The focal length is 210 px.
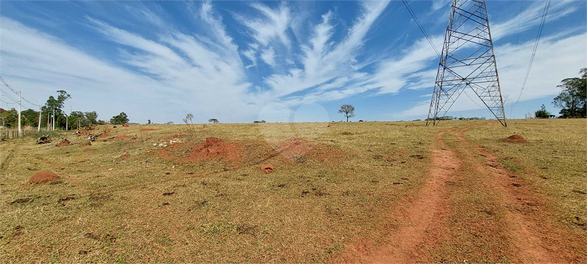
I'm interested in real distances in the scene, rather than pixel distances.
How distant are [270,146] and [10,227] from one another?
9.66 metres

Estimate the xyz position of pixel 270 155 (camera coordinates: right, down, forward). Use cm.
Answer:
(-125, 127, 1116)

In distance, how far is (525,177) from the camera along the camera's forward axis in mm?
6992

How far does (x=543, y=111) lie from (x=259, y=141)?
98390 millimetres

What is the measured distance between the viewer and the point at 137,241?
3.72 metres

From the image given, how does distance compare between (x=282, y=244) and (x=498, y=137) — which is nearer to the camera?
(x=282, y=244)

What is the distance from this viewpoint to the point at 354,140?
51.5 feet

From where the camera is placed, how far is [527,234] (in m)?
3.76

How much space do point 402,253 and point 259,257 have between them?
7.70ft

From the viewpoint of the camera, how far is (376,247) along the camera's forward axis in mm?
3584

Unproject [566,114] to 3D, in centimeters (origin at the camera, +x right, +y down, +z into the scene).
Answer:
(7957, -518, 6034)

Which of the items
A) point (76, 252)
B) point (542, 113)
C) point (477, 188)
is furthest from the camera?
point (542, 113)

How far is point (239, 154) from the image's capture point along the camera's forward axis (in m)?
11.2

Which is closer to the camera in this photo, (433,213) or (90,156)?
(433,213)

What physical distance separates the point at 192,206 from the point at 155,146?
11802 millimetres

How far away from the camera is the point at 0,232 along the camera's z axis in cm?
385

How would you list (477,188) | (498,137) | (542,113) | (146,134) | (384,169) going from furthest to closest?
1. (542,113)
2. (146,134)
3. (498,137)
4. (384,169)
5. (477,188)

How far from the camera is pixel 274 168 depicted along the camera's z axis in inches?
369

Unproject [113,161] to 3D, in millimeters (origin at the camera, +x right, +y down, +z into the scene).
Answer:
(-9604, 1593, 11070)

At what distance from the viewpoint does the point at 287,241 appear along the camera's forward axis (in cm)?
376

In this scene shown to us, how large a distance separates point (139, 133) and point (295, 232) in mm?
27810

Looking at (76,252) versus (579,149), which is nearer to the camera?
(76,252)

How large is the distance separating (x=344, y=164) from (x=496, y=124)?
30560mm
